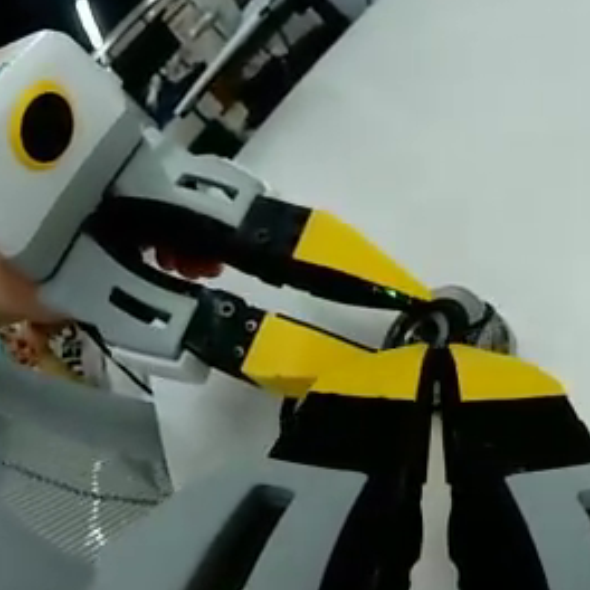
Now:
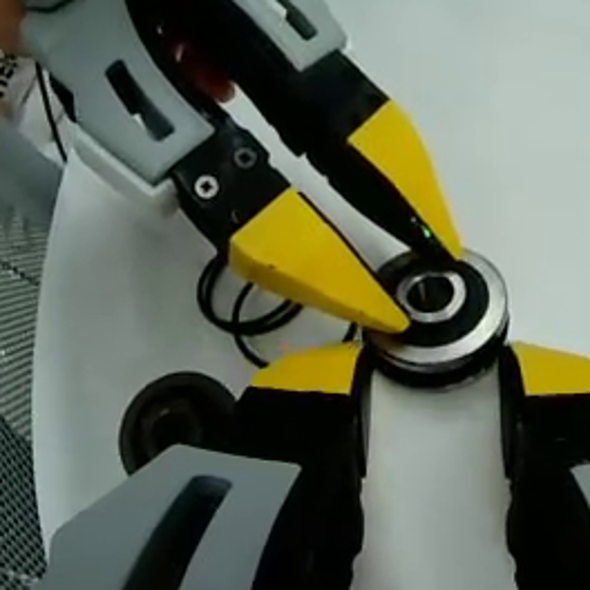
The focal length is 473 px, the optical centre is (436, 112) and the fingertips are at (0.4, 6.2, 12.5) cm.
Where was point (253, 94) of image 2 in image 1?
[231, 261]
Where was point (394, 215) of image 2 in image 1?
[365, 293]
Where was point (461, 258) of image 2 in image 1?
[433, 297]
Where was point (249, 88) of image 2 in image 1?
[226, 258]
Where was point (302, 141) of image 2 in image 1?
[276, 275]
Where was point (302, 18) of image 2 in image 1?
[224, 185]
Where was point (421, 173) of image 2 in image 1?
[361, 250]
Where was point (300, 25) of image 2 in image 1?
[227, 191]
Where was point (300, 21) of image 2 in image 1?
[224, 188]
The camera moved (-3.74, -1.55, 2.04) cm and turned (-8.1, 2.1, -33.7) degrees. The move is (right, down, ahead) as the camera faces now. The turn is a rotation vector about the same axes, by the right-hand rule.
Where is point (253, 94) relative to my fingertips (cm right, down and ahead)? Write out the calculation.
In image 1: (231, 261)
Lens distortion: too large to triangulate
Estimated depth ≈ 13.9 cm
Right of the camera ≈ -5.7 cm
Down from the camera ≈ -0.5 cm
Offset = (right, down, depth) − fingertips = (-5.7, -0.5, 13.9) − (0.4, 6.2, 12.5) = (-6.1, -6.7, 1.4) cm
Between the fingers? no
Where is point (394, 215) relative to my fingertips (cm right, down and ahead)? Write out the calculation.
In image 1: (365, 293)
Lens distortion: small
Without the rotation = (365, 293) rotated by (8.1, -2.1, 33.7) degrees = (283, 153)
Parallax in x = 283 − 394 = -111 px
Pixels from centre = 283 − 436 = -153 px
Depth = (focal length × move right − pixels from centre × move ahead) ÷ parallax = (473 × (-3.74) − (-153) × 2.04) ÷ (-111) = (-1769.02 − (-312.12)) ÷ (-111) = -1456.9 ÷ (-111) = 13.1 cm
Right of the camera = (x − centre x) × depth ÷ focal length = (394 − 436) × 13.1 ÷ 473 = -1.2 cm
Down from the camera = (y − centre y) × depth ÷ focal length = (215 − 112) × 13.1 ÷ 473 = 2.9 cm
Offset = (right, down, depth) − fingertips = (-1.2, 2.9, 13.1) − (0.4, 6.2, 12.5) = (-1.6, -3.3, 0.6) cm
Between the fingers? no
